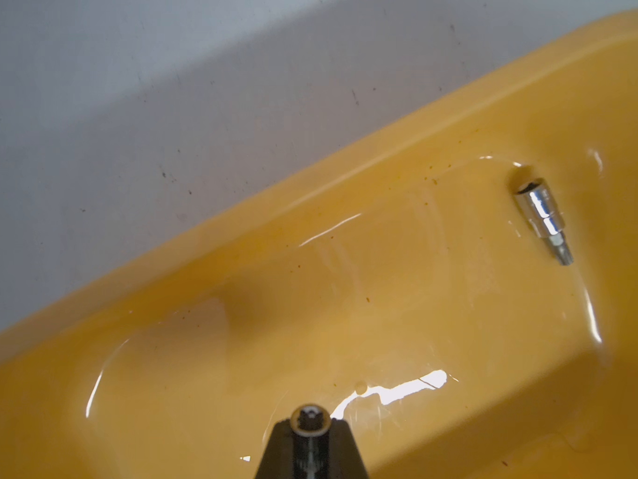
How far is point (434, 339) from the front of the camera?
0.148m

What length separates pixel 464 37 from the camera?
14.4 centimetres

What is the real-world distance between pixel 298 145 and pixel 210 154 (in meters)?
0.038

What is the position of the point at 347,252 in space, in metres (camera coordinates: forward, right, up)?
(0.138, 0.012, -0.006)

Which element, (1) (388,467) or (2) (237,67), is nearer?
(2) (237,67)

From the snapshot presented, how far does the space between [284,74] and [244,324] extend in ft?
0.333

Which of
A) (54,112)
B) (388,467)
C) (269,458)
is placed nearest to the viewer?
(269,458)

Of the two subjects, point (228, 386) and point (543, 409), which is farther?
point (543, 409)

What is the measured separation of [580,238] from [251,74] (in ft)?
0.516

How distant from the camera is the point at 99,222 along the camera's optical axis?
4.77 inches

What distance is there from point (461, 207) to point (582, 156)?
4.8 cm

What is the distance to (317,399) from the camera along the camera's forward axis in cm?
14.2

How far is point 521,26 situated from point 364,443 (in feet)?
0.613

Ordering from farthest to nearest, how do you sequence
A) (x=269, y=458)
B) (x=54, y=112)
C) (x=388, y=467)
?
(x=388, y=467) → (x=54, y=112) → (x=269, y=458)

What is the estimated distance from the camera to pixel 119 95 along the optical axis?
120mm

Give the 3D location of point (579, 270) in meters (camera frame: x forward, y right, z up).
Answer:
(0.155, 0.116, -0.013)

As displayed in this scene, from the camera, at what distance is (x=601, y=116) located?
0.399 ft

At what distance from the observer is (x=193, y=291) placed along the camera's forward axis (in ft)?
0.419

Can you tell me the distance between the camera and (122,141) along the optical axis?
121mm

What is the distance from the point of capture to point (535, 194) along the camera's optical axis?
14.3 cm

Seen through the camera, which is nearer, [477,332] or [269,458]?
[269,458]

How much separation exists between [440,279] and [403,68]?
8.7cm

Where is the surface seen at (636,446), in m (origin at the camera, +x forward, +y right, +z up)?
(0.146, 0.132, -0.081)
